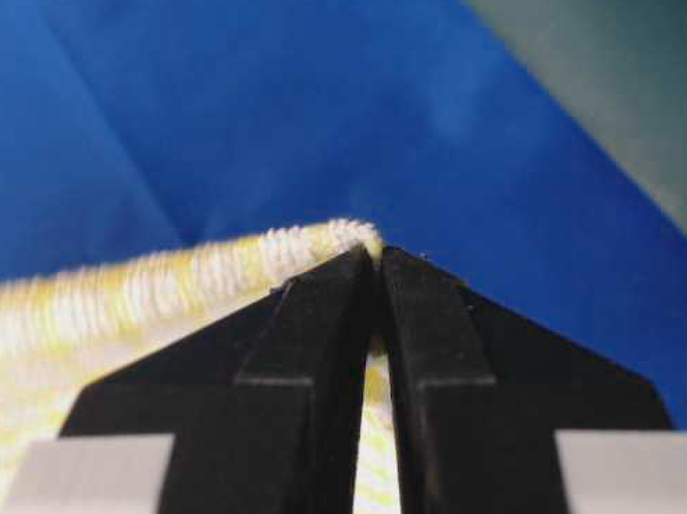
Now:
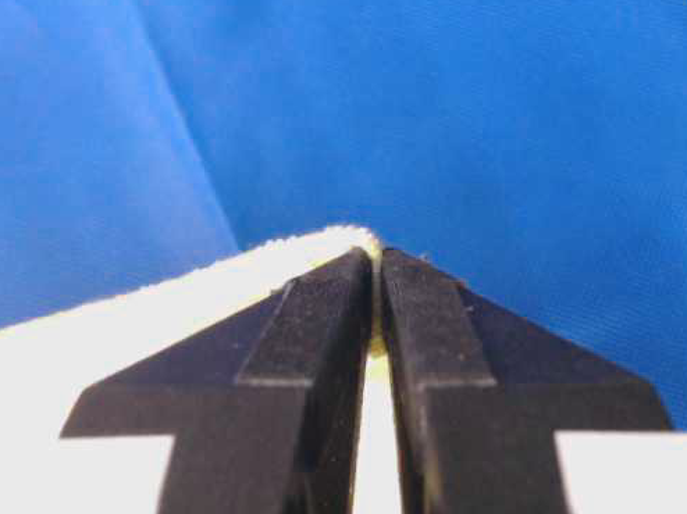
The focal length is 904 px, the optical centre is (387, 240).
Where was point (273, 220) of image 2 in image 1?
[143, 128]
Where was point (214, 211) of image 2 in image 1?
[103, 130]
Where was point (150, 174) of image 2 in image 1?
[57, 114]
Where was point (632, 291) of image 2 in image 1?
[387, 131]
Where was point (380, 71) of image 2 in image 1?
[207, 27]
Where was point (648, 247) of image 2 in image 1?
[395, 103]
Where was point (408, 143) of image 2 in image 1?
[230, 67]
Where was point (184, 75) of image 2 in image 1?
[75, 51]
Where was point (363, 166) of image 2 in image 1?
[201, 86]
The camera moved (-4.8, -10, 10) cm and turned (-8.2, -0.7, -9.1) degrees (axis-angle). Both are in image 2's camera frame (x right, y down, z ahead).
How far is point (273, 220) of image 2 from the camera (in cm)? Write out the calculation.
In image 1: (143, 128)
Lens distortion: small
With the camera's turn undone = (143, 128) rotated by (8.2, 0.7, 9.1) degrees = (179, -44)
Shift in y = -44 - 220 = -264 px
Pixels from centre = -44 - 240 = -284 px
Depth = (focal length * move down - pixels from centre * move ahead) / shift = (904 * (-10) - (-284) * 10) / (-264) = (-9040 - (-2840)) / (-264) = -6200 / (-264) = 23.5 cm
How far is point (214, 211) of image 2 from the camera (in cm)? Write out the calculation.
In image 1: (103, 130)
Lens distortion: small
With the camera's turn undone = (103, 130) rotated by (8.2, 0.7, 9.1) degrees = (138, -48)
Shift in y = -48 - 211 = -259 px
Pixels from centre = -48 - 240 = -288 px
Depth = (focal length * move down - pixels from centre * move ahead) / shift = (904 * (-10) - (-288) * 10) / (-259) = (-9040 - (-2880)) / (-259) = -6160 / (-259) = 23.8 cm
